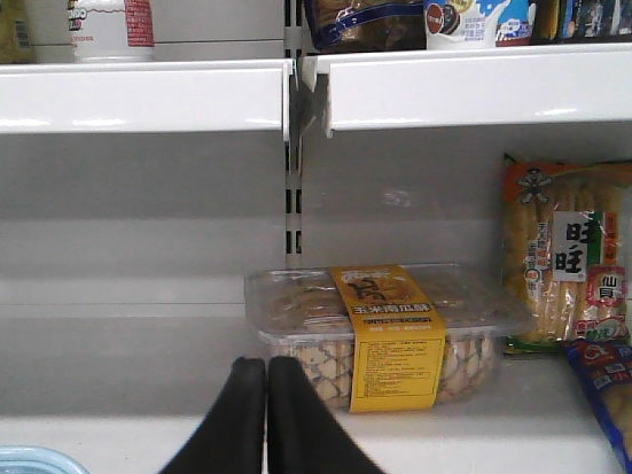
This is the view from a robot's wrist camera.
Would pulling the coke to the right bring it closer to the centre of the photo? yes
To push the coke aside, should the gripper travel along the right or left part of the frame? left
